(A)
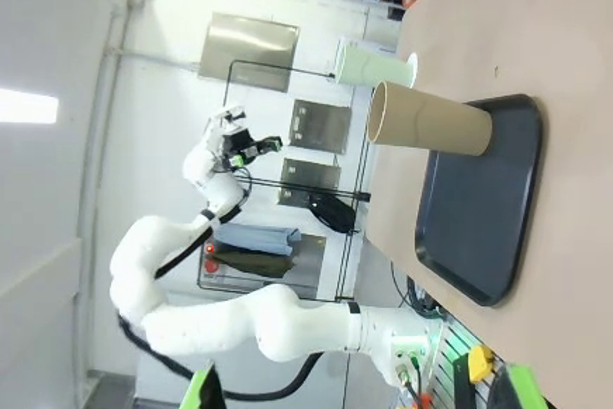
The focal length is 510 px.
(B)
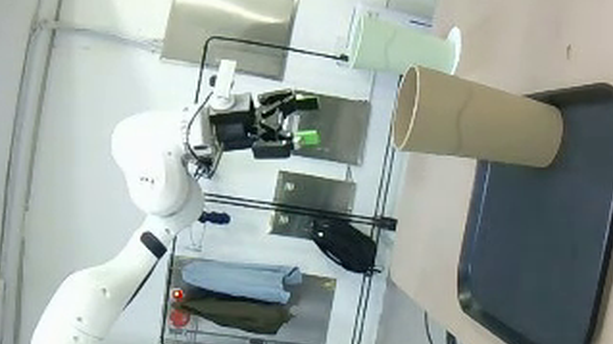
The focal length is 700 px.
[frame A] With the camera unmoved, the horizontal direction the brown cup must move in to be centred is left.
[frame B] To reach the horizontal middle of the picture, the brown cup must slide left.
